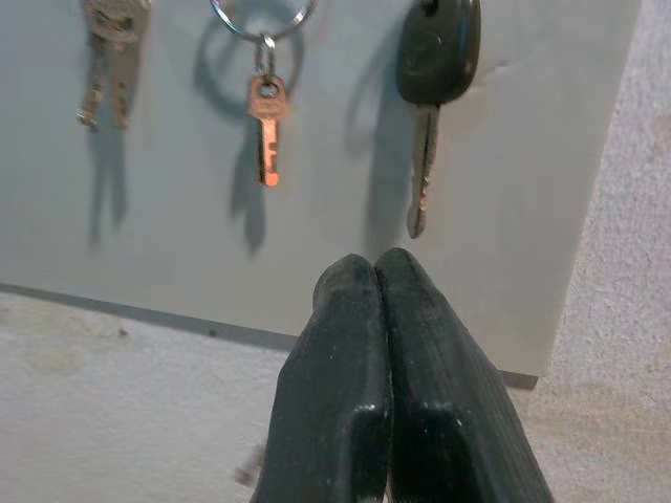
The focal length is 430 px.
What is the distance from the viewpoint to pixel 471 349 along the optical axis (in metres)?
0.07

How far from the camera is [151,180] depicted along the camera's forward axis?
18.3cm

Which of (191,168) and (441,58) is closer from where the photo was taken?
(441,58)

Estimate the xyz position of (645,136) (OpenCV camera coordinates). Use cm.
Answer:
(10.3, -3.5, 14.2)

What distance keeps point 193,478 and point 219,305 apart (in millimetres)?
117

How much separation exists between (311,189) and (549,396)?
0.13 m

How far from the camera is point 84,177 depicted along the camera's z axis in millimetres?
190

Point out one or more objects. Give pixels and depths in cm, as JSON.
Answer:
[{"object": "black-headed key", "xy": [439, 42], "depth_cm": 13.0}]

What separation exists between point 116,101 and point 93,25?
0.03 meters

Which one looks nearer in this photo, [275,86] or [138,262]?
[275,86]

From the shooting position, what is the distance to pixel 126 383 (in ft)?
0.75

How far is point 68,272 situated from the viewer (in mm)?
212

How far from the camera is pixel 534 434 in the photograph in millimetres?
186

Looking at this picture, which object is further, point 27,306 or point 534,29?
point 27,306

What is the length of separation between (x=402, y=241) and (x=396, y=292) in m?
0.09

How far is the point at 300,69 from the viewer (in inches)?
6.12

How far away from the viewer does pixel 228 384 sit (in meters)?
0.21

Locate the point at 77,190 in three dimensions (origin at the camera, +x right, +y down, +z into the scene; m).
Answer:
(-0.118, -0.024, 0.193)
